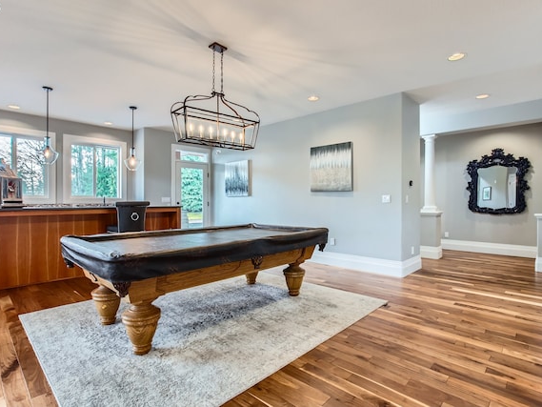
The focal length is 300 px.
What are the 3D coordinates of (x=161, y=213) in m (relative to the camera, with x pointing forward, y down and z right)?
(5.17, 0.16, -1.91)

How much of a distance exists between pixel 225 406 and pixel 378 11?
2952mm

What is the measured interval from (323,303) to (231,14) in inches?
110

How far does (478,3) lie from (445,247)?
5.57m

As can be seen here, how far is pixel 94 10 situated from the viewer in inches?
92.4

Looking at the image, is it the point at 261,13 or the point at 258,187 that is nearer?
the point at 261,13

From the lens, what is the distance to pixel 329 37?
9.18 feet

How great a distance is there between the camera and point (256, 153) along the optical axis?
20.8 feet

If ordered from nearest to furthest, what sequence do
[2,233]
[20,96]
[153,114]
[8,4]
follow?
[8,4]
[2,233]
[20,96]
[153,114]

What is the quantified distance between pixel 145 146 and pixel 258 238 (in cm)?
478

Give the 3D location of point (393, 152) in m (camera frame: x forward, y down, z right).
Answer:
(4.43, -0.75, 1.79)

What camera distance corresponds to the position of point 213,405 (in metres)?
1.56

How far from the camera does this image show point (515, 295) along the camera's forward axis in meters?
3.51

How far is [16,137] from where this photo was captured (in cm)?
521

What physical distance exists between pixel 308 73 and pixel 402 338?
9.75ft

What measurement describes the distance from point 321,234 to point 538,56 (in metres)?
2.97

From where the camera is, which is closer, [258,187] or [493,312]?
[493,312]

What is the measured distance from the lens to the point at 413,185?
4.71m

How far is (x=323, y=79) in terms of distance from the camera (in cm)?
383

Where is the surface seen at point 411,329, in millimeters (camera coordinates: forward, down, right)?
(2550, 1052, 1170)

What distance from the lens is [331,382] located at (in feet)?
5.90

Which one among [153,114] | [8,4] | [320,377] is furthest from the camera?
[153,114]

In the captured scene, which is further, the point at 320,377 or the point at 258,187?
the point at 258,187
